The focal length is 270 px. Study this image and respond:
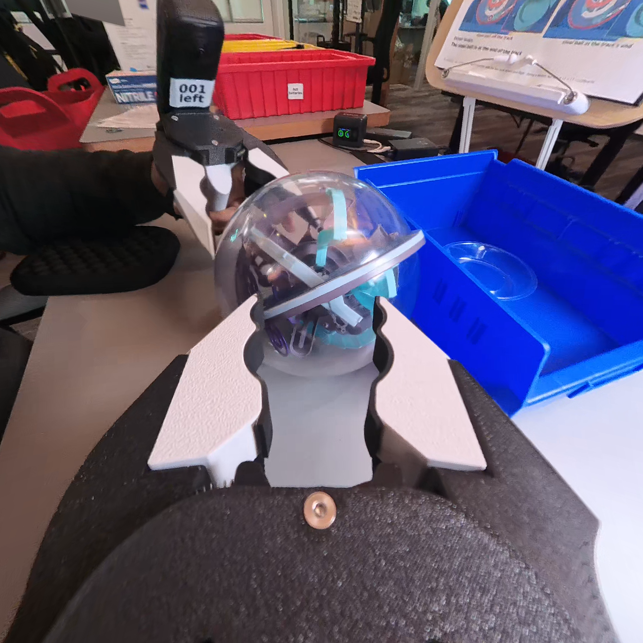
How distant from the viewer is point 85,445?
0.692 ft

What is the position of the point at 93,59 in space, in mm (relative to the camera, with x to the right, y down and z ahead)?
(-1653, -1898, 1956)

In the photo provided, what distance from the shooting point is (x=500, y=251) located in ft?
1.145

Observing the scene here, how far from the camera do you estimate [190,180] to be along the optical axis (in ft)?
0.753

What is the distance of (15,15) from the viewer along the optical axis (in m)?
2.673

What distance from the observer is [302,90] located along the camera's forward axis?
0.688 meters

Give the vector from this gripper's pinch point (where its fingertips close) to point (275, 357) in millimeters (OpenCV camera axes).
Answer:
(-28, 36, 10)

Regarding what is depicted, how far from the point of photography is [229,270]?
16.1 cm

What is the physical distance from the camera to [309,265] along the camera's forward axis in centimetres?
14.6

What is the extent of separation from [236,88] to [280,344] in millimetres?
761

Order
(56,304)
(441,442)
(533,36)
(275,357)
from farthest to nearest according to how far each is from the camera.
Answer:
1. (533,36)
2. (56,304)
3. (275,357)
4. (441,442)

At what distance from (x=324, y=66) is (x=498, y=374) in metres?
0.831

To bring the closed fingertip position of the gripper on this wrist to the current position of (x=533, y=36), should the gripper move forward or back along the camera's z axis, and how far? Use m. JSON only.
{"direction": "forward", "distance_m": 0.183}

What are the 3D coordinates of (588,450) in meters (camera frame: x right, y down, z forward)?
(0.209, 0.101, 0.211)

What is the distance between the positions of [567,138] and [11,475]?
2516mm

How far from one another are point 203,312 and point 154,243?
14.0 cm

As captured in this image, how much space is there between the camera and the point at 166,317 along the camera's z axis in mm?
300

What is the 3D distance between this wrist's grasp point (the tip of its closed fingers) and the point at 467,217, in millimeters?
382

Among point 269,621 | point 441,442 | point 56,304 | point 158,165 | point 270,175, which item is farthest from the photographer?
point 56,304

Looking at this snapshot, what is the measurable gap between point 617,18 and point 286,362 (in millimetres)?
488

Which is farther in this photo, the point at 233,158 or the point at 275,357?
the point at 233,158

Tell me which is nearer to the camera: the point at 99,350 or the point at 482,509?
the point at 482,509

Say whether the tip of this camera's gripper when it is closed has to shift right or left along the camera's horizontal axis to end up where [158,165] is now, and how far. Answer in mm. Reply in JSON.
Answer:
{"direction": "left", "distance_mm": 136}

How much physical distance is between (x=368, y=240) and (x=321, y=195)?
4.0cm

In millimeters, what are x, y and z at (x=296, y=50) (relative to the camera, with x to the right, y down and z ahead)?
(-76, -821, 818)

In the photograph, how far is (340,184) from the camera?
6.38 inches
